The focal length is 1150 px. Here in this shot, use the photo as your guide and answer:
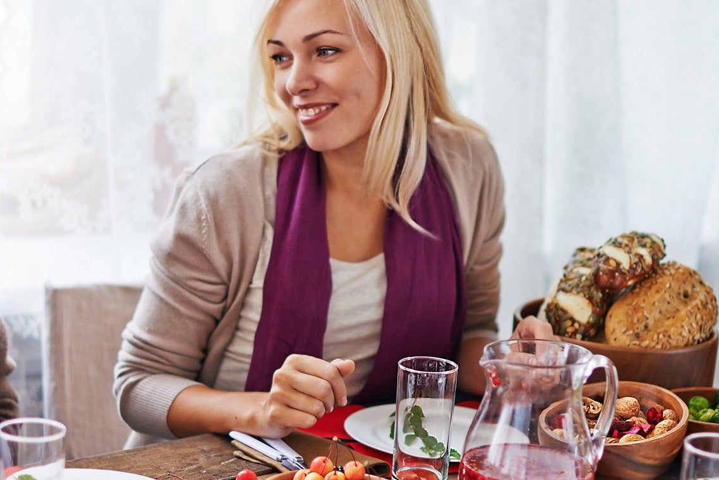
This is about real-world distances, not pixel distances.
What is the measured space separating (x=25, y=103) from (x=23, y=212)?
0.24 metres

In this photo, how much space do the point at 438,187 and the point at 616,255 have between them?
0.43m

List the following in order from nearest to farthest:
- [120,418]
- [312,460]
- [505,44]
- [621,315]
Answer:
[312,460] < [621,315] < [120,418] < [505,44]

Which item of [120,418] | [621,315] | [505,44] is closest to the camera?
[621,315]

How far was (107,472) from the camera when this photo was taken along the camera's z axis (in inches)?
62.3

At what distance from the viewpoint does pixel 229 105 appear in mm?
2711

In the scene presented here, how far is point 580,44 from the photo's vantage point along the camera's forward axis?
3.09 meters

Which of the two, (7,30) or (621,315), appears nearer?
(621,315)

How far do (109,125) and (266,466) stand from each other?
3.67 ft

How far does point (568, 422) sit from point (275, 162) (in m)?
1.00

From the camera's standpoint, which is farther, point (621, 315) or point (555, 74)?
point (555, 74)

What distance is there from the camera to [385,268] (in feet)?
7.34

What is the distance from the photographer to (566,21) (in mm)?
3072

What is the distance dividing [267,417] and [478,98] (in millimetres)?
1455

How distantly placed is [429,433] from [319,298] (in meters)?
0.62

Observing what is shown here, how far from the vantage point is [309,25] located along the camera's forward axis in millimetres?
2170

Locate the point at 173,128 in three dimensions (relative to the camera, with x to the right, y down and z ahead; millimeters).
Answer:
(-423, -254, 2625)

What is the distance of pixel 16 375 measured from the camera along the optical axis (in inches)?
102

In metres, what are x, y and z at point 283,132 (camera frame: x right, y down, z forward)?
(-0.15, -0.21, 2.29)

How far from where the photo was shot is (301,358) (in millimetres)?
1754

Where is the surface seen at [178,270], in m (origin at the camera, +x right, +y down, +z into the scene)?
(-0.33, 0.06, 2.12)

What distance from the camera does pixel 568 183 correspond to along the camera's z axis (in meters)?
3.19

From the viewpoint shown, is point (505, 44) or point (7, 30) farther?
point (505, 44)
